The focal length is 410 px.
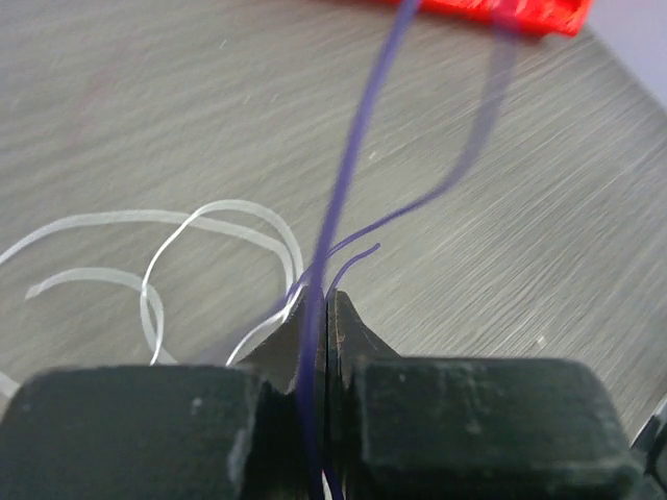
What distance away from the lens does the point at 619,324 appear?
1.097 feet

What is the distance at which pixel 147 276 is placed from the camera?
250 millimetres

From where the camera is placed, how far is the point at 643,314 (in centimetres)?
34.6

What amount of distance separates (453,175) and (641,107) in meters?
0.288

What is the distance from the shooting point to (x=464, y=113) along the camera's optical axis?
1.237 ft

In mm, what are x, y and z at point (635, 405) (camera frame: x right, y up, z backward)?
(230, -117, -309)

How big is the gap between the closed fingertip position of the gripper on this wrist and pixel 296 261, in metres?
0.133

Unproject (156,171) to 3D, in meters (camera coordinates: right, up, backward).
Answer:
(-0.121, 0.055, -0.277)

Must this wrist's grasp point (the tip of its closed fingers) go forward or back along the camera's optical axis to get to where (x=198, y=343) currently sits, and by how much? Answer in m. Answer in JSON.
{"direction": "forward", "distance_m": 0.095}

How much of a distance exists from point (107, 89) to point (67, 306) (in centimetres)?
15.9

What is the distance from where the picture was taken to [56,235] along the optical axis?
0.804ft

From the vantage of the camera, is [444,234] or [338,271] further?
[444,234]

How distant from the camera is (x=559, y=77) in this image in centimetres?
43.6

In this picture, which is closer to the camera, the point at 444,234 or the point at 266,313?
the point at 266,313

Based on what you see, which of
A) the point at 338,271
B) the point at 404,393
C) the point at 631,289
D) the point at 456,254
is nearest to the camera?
the point at 404,393

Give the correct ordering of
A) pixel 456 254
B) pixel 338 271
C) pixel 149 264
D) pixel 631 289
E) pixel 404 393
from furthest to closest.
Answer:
pixel 631 289 → pixel 456 254 → pixel 338 271 → pixel 149 264 → pixel 404 393

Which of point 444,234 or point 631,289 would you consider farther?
point 631,289

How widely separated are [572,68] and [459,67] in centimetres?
15.3

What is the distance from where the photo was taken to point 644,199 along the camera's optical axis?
40.1cm

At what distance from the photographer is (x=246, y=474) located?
3.2 cm

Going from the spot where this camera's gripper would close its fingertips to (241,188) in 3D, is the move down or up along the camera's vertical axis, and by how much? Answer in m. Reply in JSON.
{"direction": "up", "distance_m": 0.064}

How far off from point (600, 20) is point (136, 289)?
597 mm

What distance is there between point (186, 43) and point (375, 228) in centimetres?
21.0

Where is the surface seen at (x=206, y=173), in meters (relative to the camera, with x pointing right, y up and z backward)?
(-0.089, 0.055, -0.286)

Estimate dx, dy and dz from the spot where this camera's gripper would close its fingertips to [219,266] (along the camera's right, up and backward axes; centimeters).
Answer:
(-7.1, 0.9, -11.5)

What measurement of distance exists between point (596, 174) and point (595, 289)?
0.410ft

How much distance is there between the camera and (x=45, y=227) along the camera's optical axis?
0.803 ft
